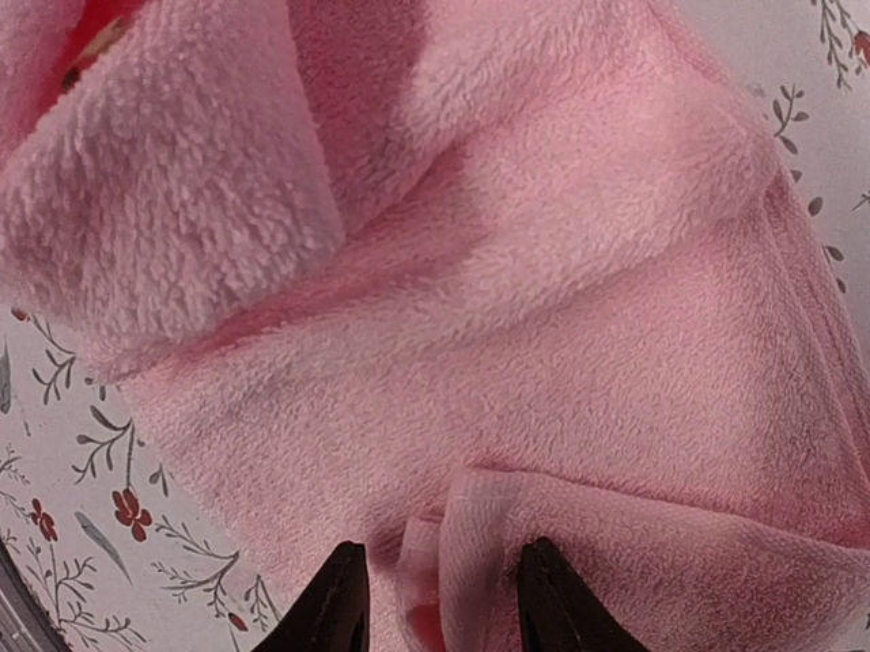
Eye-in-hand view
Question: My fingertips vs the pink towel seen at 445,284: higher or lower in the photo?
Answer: lower

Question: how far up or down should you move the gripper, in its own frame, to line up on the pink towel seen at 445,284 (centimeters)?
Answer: 5.9 cm up

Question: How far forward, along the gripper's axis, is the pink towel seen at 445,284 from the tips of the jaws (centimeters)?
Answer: 1.3 cm

